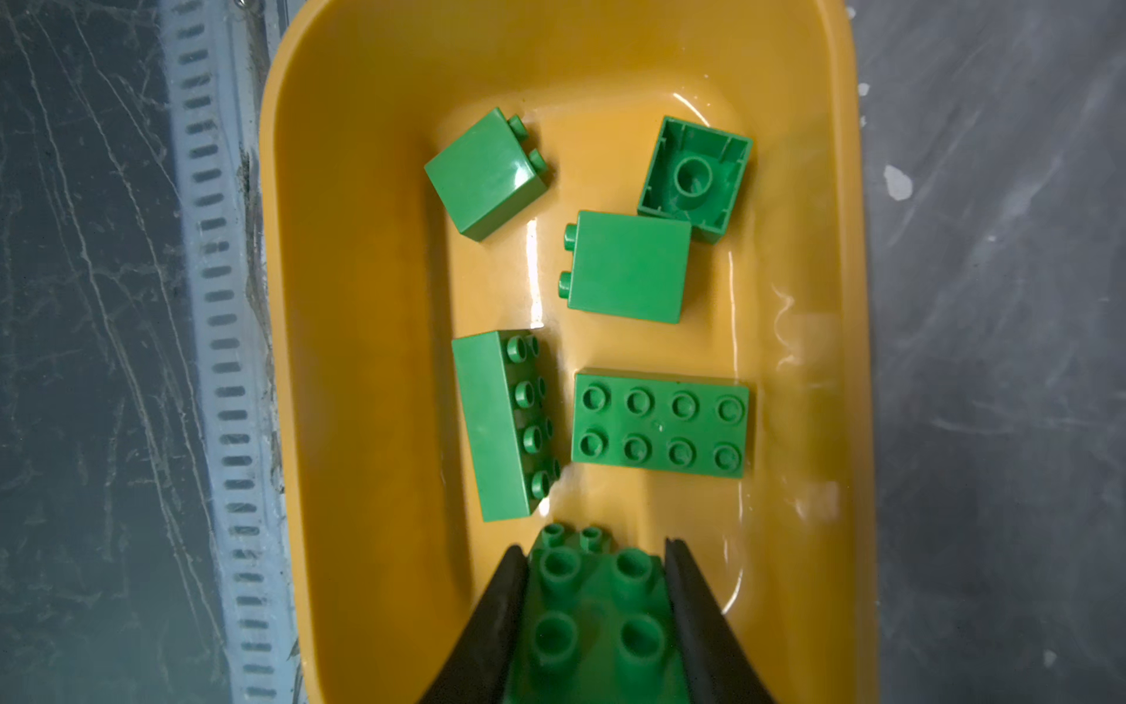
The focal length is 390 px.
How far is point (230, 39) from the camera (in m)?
0.187
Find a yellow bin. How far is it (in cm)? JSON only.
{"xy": [389, 74], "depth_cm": 13.8}
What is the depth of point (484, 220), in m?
0.161
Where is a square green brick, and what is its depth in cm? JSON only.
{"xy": [627, 272], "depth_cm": 13.3}
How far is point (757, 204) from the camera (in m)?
0.146
